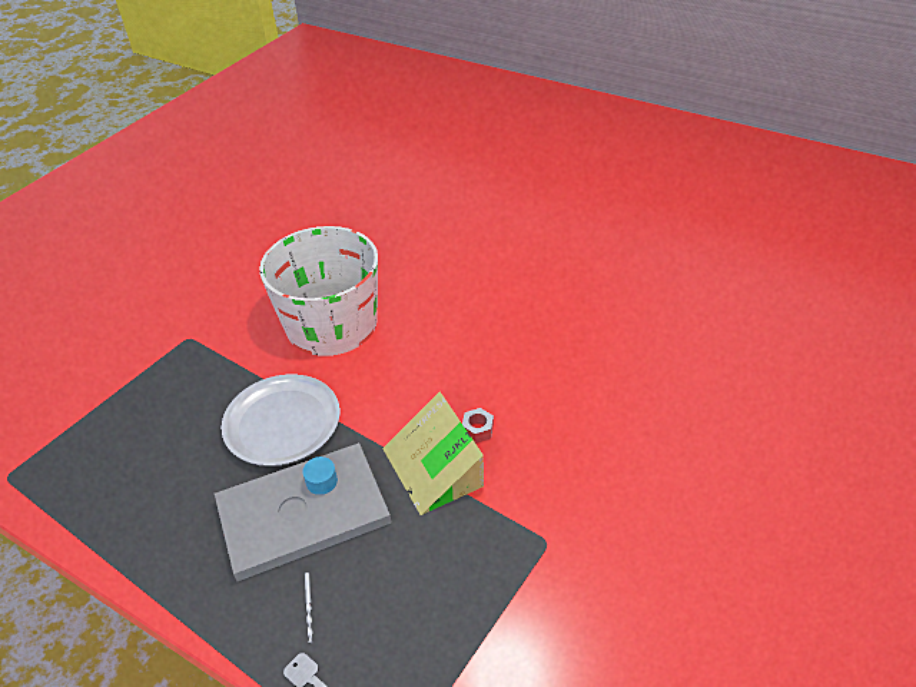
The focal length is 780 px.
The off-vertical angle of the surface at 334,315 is 6°.
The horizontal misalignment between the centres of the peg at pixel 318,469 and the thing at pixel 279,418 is 4.2 inches.
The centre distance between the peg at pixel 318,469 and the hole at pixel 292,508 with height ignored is 1.6 inches.
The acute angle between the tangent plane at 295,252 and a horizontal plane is 84°.
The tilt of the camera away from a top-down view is 45°.
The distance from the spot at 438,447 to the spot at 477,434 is 2.2 inches.
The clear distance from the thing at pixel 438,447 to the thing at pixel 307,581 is 4.8 inches.
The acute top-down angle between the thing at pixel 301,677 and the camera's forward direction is 49°.
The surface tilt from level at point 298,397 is 2°.
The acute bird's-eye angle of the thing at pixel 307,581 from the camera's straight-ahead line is 9°.
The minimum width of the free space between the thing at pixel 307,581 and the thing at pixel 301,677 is 0.4 inches.
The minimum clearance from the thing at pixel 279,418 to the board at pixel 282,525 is 0.3 inches.
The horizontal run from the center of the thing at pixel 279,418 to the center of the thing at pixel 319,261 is 6.7 inches.
